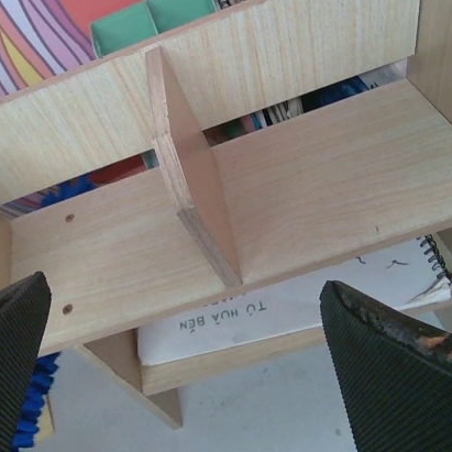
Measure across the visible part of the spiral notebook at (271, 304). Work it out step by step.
Physical size ≈ 28.3 cm
Edges: (137, 335), (446, 266)
Apparent size = √((446 − 137)² + (335 − 266)²) = 317 px
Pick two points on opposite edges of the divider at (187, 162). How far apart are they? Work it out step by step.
Physical size ≈ 16.9 cm
Edges: (150, 50), (228, 286)
Apparent size = √((228 − 150)² + (286 − 50)²) = 249 px
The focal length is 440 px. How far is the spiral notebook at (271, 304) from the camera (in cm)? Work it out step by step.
Depth = focal length × physical size ÷ apparent size = 440 × 28.3 ÷ 317 = 39.3 cm
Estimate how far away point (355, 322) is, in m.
0.120
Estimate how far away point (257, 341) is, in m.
0.396
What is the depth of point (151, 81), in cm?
27.6
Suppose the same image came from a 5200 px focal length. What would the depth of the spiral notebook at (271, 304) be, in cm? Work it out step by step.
Depth = focal length × physical size ÷ apparent size = 5200 × 28.3 ÷ 317 = 464.2 cm
